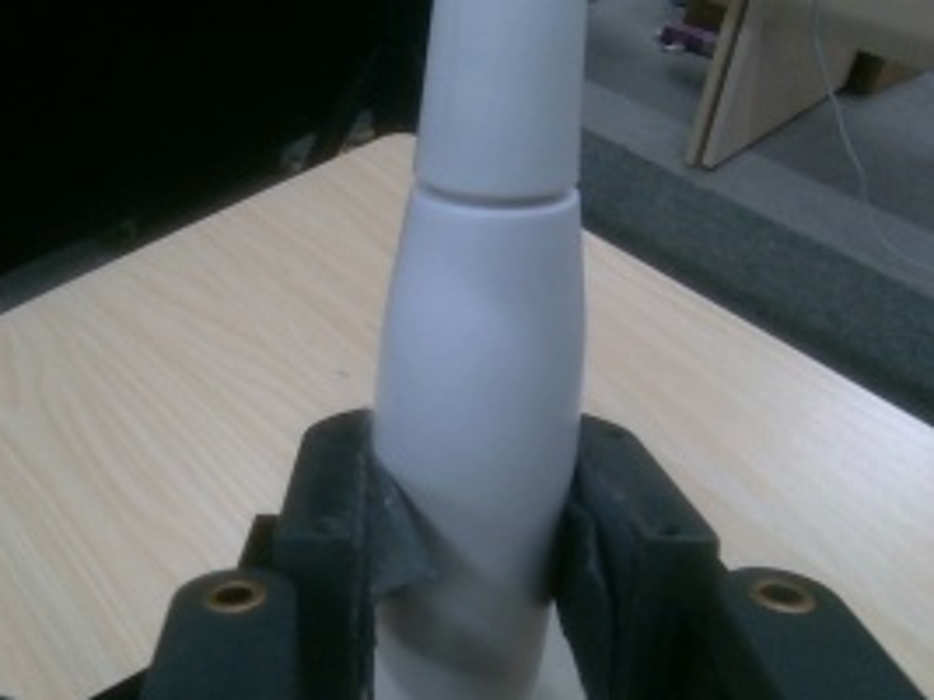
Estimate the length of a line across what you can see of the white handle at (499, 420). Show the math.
Actual span ≈ 2.3 cm
Edge pixels: (376, 413), (579, 426)
Span in the image = √((579 - 376)² + (426 - 413)²) = 203 px
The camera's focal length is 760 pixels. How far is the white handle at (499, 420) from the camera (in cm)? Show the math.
Depth = focal length × actual span / span in the image = 760 × 2.3 / 203 = 8.6 cm
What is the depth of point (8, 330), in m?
0.46
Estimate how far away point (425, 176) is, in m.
0.08
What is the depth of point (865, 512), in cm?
35.5
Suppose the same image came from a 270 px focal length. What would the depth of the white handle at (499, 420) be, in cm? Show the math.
Depth = focal length × actual span / span in the image = 270 × 2.3 / 203 = 3.1 cm
